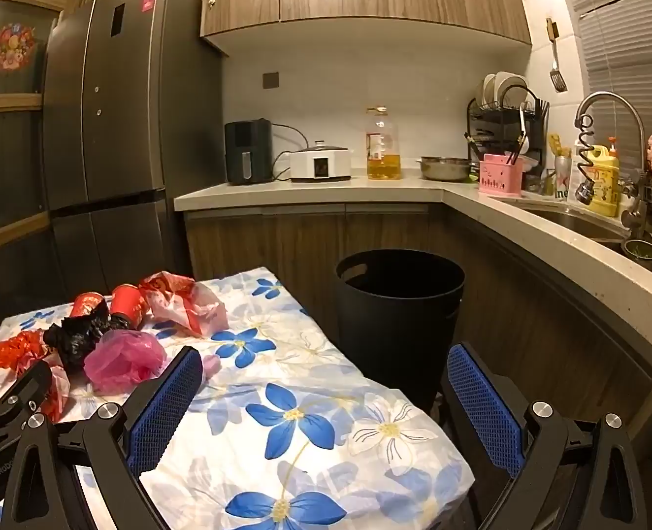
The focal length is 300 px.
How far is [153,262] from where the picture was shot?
0.973 meters

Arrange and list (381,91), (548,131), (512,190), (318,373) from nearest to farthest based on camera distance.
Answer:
1. (318,373)
2. (512,190)
3. (548,131)
4. (381,91)

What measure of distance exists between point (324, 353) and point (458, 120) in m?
1.466

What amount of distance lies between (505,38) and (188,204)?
1.542 meters

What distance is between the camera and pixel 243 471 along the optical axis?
231mm

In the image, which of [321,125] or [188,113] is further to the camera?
[321,125]

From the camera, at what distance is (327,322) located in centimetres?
116.5

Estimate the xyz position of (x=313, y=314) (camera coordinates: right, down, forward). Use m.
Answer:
(-0.047, 0.191, 1.150)

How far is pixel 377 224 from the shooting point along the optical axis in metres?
1.019

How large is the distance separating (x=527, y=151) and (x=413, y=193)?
631 millimetres

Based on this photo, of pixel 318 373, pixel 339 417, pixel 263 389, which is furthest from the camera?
pixel 318 373

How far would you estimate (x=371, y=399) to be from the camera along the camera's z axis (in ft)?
1.047

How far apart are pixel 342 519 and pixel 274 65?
1.706 meters

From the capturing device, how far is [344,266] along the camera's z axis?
55.2 centimetres

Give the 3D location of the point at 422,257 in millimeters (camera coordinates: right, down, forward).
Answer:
(190, -15, 574)

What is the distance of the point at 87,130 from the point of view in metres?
0.792

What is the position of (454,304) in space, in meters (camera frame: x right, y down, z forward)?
(0.193, 0.060, 0.421)

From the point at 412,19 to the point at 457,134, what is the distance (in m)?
0.671

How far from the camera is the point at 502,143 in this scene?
1.033 meters

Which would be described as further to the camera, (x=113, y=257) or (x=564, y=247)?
(x=113, y=257)

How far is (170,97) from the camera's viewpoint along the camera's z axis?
0.886 metres

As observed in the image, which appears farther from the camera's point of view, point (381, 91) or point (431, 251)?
point (381, 91)

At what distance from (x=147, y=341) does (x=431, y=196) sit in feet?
3.004
